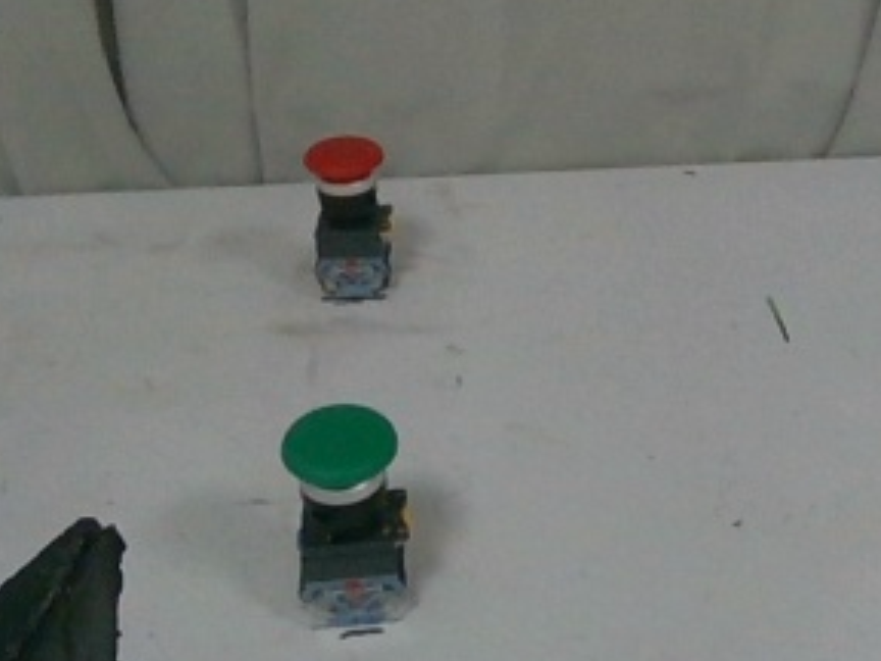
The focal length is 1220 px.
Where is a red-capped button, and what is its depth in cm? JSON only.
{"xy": [350, 157], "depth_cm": 58.0}
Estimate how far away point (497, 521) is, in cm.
47.2
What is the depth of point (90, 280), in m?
0.630
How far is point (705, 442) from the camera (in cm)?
50.9
